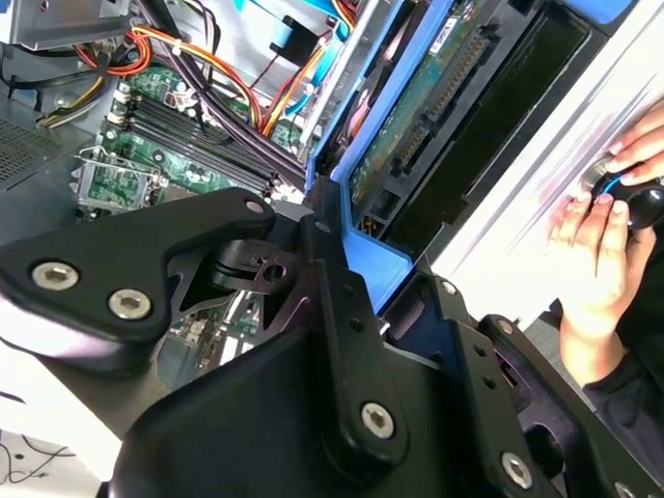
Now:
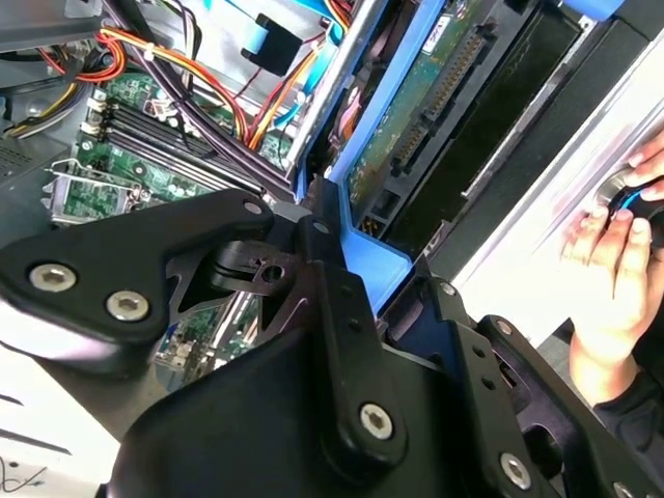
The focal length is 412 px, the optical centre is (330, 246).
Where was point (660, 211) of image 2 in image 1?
[637, 194]
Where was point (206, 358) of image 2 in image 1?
[220, 332]
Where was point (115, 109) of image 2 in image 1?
[138, 100]
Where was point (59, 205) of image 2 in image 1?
[85, 190]
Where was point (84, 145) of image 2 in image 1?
[108, 134]
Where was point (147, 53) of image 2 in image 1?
[175, 48]
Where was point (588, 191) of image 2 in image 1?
[573, 177]
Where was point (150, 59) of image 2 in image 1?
[177, 54]
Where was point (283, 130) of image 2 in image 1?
[292, 120]
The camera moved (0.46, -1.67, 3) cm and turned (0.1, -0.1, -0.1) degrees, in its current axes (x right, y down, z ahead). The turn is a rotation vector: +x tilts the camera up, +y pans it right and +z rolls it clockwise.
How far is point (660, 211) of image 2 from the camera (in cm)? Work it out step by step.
In image 1: (637, 194)
Lens distortion: small
With the camera's turn undone = (637, 194) rotated by (-0.1, 0.1, 0.1) degrees = (638, 195)
Shift in x = 638 - 660 = -22 px
Pixels from centre = 638 - 330 = 308 px
Depth = (focal length * move right - pixels from centre * move ahead) / shift = (412 * 0.46 - 308 * 3) / (-22) = (189.52 - 924) / (-22) = -734.48 / (-22) = 33.4 cm
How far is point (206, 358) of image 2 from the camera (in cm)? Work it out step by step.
In image 1: (220, 332)
Lens distortion: small
With the camera's turn undone = (220, 332) rotated by (-0.1, 0.1, 0.1) degrees = (221, 333)
Shift in y = 333 - 358 = -25 px
Pixels from centre = 333 - 246 = 87 px
Depth = (focal length * move down - pixels from centre * move ahead) / shift = (412 * (-1.67) - 87 * 3) / (-25) = (-688.04 - 261) / (-25) = -949.04 / (-25) = 38.0 cm
